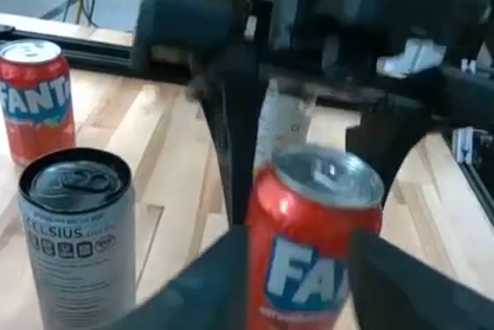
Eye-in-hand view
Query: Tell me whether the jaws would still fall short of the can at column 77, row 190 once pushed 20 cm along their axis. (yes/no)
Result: no
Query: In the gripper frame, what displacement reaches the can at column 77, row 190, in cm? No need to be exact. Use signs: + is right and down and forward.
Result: (-10, 3, 11)
